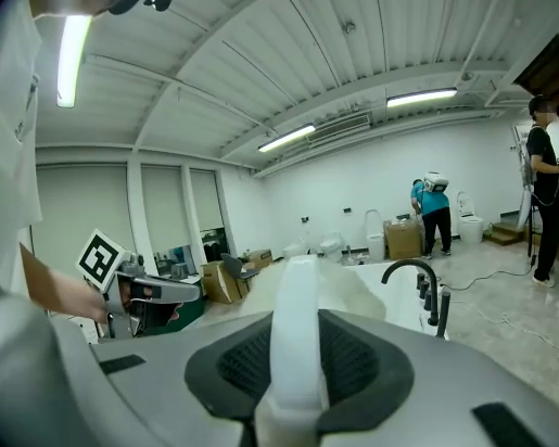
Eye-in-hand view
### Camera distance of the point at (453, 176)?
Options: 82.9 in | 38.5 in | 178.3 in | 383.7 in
82.9 in

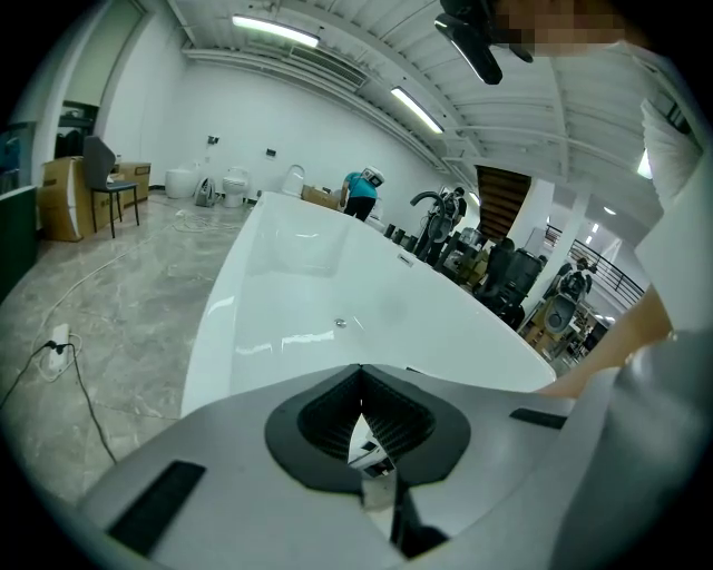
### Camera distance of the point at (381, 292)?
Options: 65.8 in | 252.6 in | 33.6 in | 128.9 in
33.6 in

